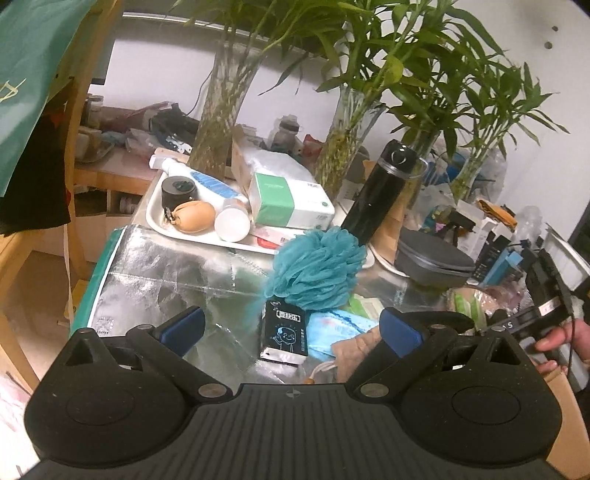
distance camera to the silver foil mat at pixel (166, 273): 32.8 cm
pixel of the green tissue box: (283, 199)
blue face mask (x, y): (343, 325)
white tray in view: Yep
